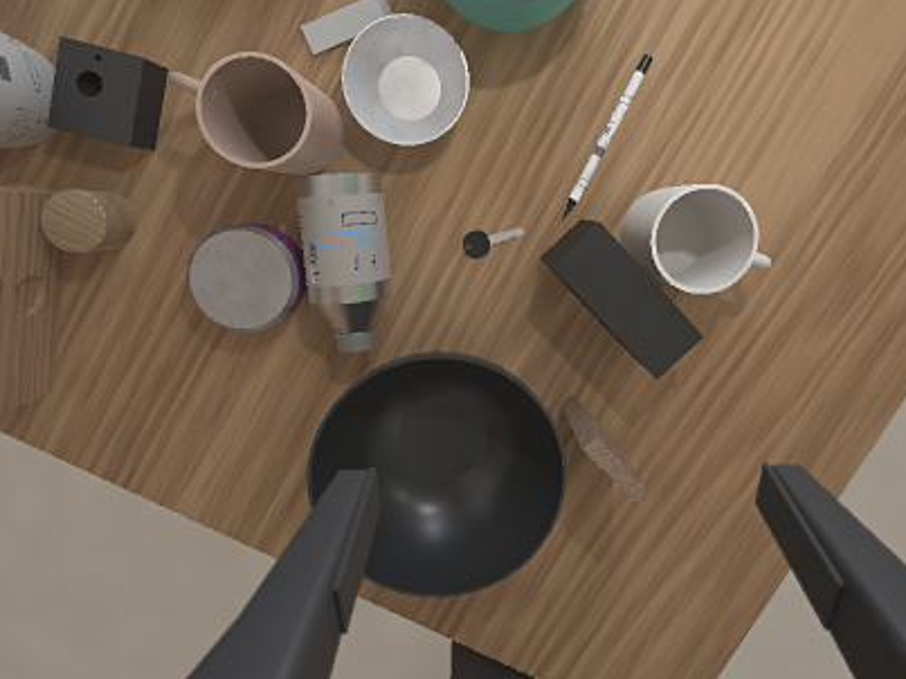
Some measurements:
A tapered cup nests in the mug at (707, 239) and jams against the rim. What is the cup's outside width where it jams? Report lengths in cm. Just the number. 7.3
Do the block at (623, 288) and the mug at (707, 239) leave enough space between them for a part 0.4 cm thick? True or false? true
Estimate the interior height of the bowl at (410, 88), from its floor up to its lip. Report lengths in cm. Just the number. 2.9
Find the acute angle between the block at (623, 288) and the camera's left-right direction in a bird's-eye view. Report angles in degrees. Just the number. 46
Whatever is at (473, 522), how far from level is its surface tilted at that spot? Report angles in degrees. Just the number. 51
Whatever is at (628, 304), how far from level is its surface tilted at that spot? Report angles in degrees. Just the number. 0
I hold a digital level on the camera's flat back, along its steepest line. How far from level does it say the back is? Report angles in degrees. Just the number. 14
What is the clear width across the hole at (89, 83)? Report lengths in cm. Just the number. 1.8
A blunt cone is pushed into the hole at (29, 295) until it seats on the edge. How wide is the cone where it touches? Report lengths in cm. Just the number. 3.2
